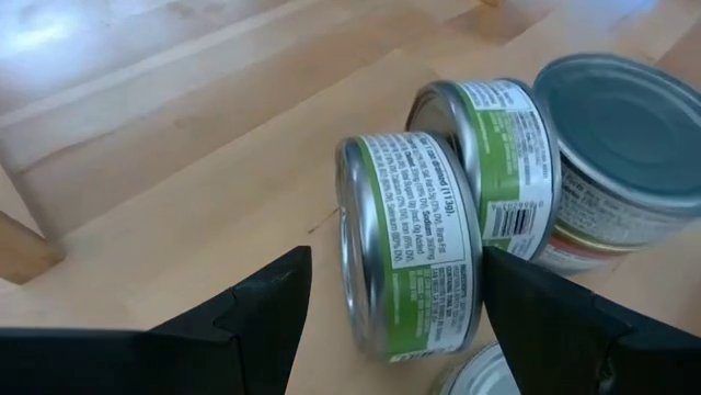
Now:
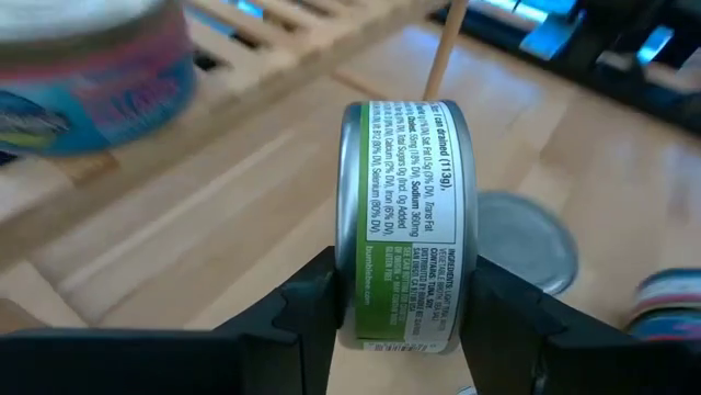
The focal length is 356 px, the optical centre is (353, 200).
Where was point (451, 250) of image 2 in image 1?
moved
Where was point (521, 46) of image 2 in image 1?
out of view
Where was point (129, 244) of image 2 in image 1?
[83, 84]
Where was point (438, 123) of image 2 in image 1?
moved
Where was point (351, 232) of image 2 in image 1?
moved
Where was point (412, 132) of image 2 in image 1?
moved
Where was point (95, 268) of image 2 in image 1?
[32, 104]
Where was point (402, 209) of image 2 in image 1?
moved
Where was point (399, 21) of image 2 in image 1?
out of view
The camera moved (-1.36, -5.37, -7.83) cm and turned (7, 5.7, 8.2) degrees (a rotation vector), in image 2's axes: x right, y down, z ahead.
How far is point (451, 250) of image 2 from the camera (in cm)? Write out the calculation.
In image 1: it moved, so can't triangulate
Depth ≈ 8.4 cm
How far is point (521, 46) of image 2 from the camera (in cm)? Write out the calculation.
In image 1: out of view, so can't triangulate
Depth ≈ 55.7 cm
